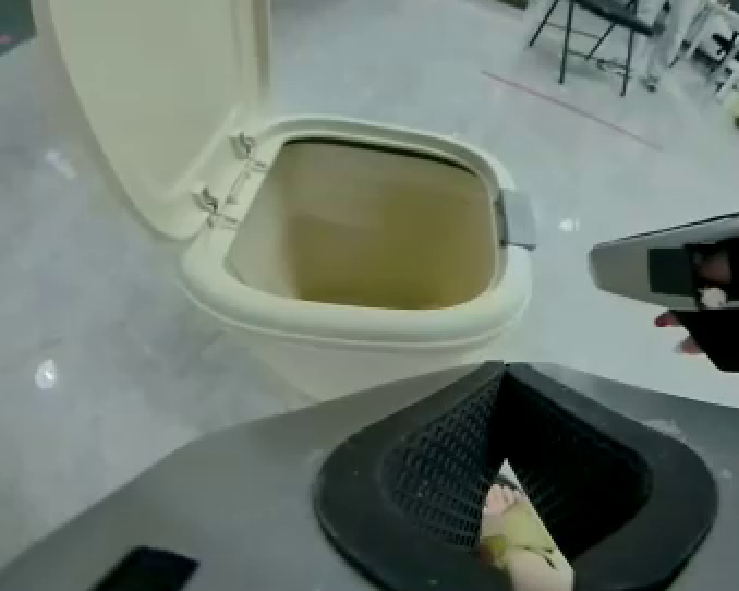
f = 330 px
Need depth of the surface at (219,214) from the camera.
25.1 centimeters
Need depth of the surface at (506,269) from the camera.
23.8 centimeters
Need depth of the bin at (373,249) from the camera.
48.2 centimeters
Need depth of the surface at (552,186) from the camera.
79.0 centimeters
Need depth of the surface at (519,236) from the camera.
25.0 centimeters
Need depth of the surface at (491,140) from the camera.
86.8 centimeters
